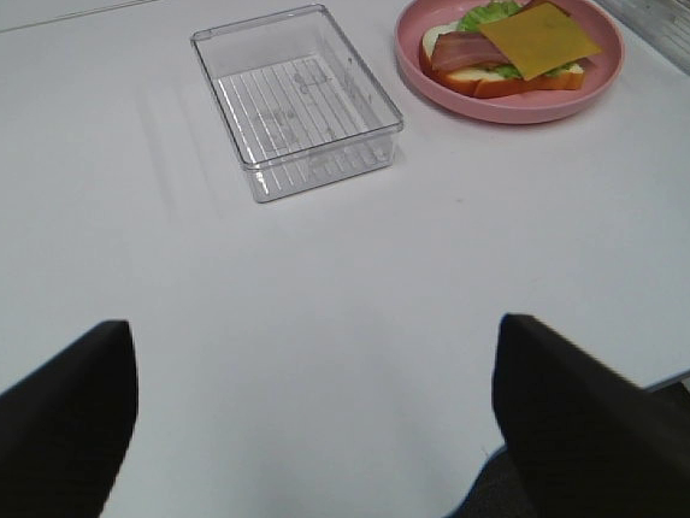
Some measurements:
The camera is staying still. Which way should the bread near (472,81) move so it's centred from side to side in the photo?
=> left
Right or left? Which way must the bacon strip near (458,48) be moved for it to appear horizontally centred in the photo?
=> left
